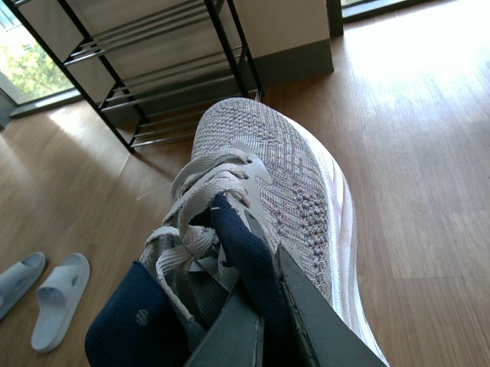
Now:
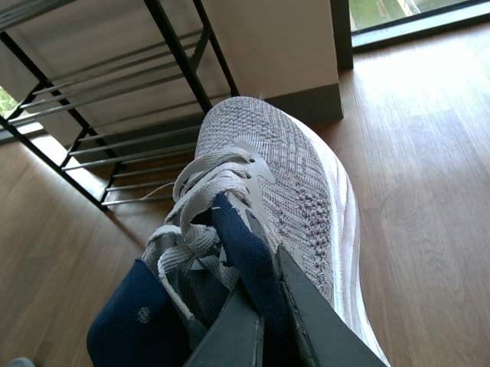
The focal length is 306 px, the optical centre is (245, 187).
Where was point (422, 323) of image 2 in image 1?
[421, 324]
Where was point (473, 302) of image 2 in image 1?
[472, 302]
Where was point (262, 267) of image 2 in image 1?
on the gripper
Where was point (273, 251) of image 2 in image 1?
on the gripper
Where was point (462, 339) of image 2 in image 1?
[461, 340]
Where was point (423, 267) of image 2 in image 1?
[421, 267]
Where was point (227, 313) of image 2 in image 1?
on the gripper
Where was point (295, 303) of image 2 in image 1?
on the gripper
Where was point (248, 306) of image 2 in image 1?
on the gripper
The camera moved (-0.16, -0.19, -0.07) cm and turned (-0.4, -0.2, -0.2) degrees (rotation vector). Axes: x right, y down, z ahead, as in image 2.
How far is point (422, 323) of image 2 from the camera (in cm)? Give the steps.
Same point in image 1: (421, 324)
Lens distortion: small
Without the rotation = (421, 324) rotated by (0.4, 0.2, 0.2) degrees = (421, 322)
Shift in x = 421 − 422 = -1 px, too small to triangulate
Depth ≈ 50.5 cm
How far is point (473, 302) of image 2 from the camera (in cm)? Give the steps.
Same point in image 1: (472, 302)
Lens distortion: small
Without the rotation = (472, 302) rotated by (0.4, 0.2, 0.2) degrees = (473, 301)
Shift in y = 301 − 302 = -1 px, too small to triangulate
Depth ≈ 50.2 cm
